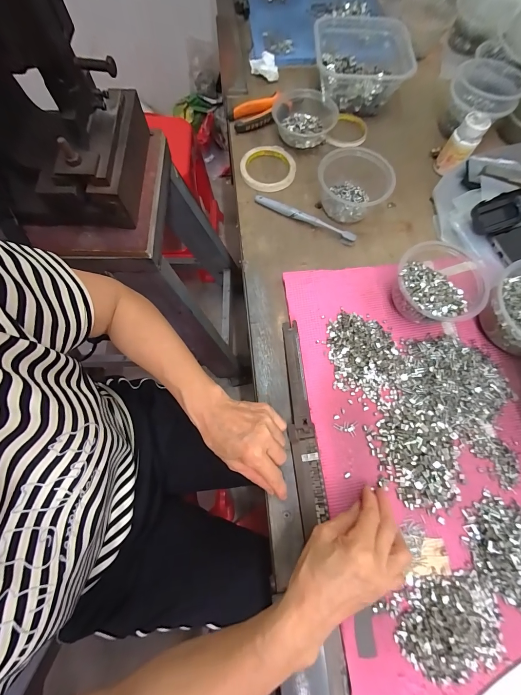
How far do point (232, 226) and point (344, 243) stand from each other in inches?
38.39

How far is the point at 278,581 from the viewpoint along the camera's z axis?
0.319 meters

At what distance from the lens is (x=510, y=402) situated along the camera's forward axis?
37.7 centimetres

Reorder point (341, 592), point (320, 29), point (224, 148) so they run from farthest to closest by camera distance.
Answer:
1. point (224, 148)
2. point (320, 29)
3. point (341, 592)

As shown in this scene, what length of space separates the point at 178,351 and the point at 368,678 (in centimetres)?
39.9

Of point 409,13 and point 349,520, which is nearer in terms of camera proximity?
point 349,520

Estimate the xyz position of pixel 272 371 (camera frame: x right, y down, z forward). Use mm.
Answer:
(17, 34, 397)

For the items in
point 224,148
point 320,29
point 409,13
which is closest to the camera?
point 320,29

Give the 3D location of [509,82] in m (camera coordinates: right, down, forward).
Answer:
(0.449, -0.479, 0.509)

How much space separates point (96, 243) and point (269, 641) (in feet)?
1.907

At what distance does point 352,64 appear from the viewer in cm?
56.1

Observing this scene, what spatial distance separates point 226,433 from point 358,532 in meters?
0.160

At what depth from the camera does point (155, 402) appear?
1.586 ft

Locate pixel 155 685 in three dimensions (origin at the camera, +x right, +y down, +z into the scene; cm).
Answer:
(-9.1, 29.1, 24.4)

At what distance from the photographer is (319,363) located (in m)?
0.389

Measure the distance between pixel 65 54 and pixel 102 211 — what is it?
18.3 centimetres

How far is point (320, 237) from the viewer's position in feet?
1.519

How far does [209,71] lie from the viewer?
118.8 centimetres

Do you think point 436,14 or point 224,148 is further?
point 224,148

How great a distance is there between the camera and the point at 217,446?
32.1 cm

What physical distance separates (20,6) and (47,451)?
451mm

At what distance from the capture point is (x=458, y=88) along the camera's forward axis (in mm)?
506

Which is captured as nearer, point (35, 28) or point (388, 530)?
point (388, 530)
